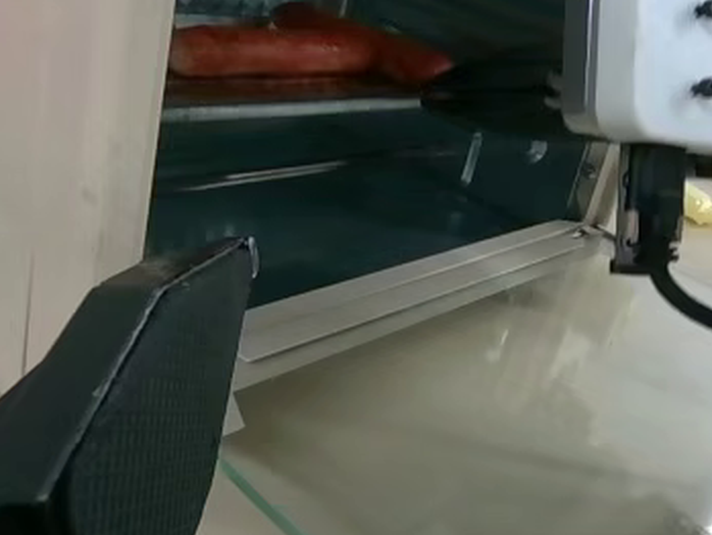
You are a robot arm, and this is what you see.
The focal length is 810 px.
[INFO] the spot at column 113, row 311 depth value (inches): 3.0
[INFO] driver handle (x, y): Not in this picture
